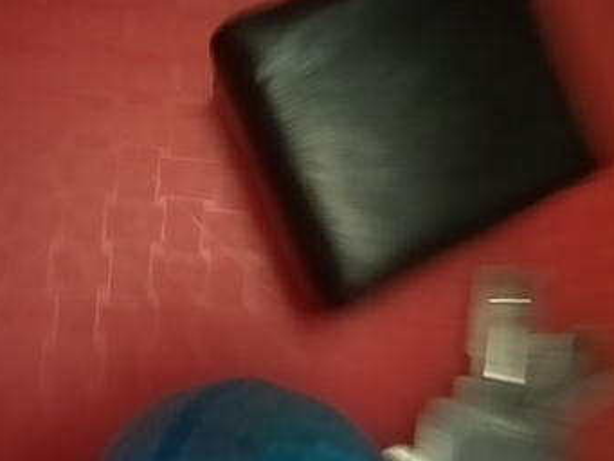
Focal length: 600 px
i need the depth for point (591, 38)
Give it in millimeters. 125 millimetres
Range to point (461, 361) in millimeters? 111 millimetres
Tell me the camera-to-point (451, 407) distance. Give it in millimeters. 110 millimetres
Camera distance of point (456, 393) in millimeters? 110 millimetres
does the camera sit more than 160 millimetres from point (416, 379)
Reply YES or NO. NO
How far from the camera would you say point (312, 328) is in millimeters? 107 millimetres
